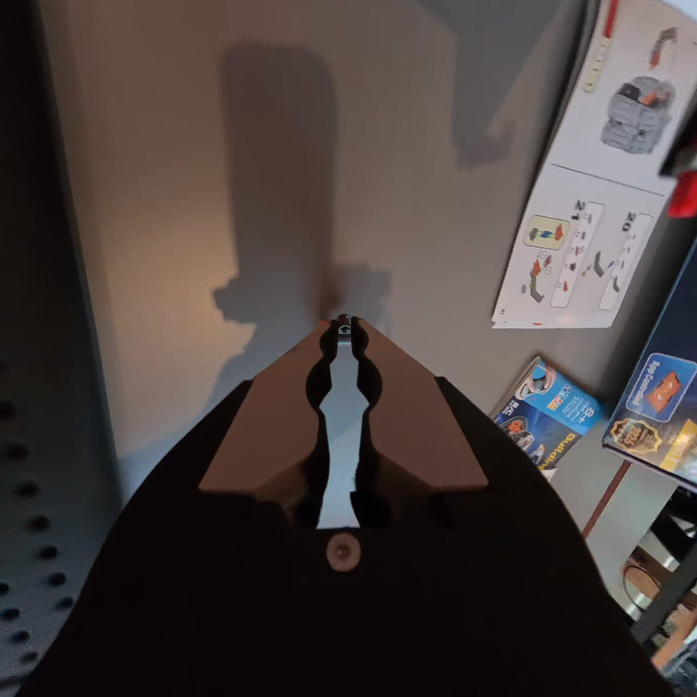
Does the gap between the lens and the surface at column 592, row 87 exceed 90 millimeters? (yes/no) yes
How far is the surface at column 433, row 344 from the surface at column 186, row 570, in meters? 0.180
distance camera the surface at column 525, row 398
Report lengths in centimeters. 24.6
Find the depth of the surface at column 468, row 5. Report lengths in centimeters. 13.6
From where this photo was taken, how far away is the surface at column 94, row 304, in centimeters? 13.5
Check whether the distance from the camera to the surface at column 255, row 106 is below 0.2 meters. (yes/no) yes
